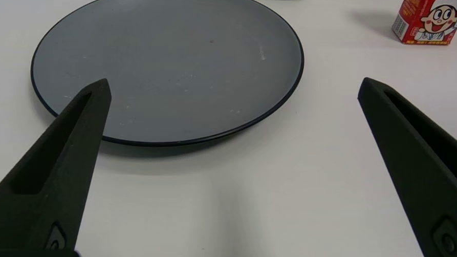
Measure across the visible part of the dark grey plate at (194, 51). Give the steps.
Real size ≈ 21.3 cm
Edges: (31, 65), (302, 65)
Size in pixels = 302 − 31 = 271 px
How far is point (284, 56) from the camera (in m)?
0.28
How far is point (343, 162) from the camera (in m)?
0.22
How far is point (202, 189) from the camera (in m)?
0.20
